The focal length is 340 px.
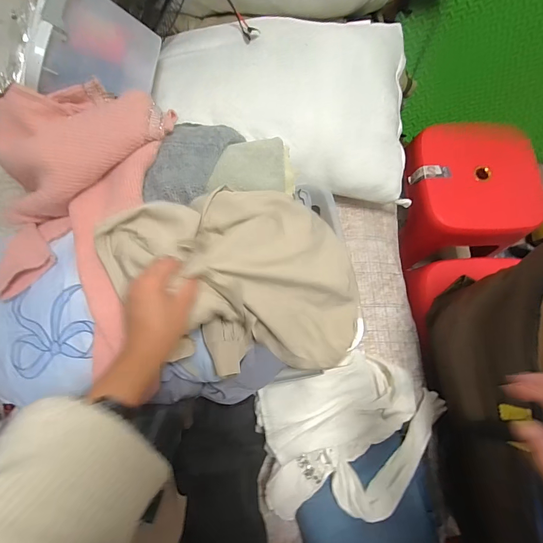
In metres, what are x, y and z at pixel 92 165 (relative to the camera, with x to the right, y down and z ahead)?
(-0.263, -0.155, 0.500)

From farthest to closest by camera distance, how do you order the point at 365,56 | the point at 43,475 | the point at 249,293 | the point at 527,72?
the point at 527,72 → the point at 365,56 → the point at 249,293 → the point at 43,475

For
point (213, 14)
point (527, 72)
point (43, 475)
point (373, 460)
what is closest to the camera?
point (43, 475)

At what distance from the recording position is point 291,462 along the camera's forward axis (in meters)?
0.59

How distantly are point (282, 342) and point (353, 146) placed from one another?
408 millimetres

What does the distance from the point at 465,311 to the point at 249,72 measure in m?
0.59

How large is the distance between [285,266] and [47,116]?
1.438 ft

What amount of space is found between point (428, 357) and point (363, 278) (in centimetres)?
23.1

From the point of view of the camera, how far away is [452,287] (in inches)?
29.87

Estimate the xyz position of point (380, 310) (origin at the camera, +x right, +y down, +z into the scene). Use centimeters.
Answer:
(22.6, 8.2, 70.6)

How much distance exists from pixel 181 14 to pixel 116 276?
0.67 metres

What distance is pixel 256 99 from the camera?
65.6 centimetres

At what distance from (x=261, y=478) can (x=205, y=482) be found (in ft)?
0.34

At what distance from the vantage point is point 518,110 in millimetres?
960

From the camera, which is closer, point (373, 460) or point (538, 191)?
point (373, 460)

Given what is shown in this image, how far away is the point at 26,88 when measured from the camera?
51.9 cm

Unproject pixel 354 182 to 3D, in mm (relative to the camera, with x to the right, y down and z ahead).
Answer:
(167, -180, 686)

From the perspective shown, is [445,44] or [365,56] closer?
[365,56]

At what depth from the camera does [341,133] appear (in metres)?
0.66

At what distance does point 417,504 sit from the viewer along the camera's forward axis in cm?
57.6

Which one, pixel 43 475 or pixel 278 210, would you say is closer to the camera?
pixel 43 475

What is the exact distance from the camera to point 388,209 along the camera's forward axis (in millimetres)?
778

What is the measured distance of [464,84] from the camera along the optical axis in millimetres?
961
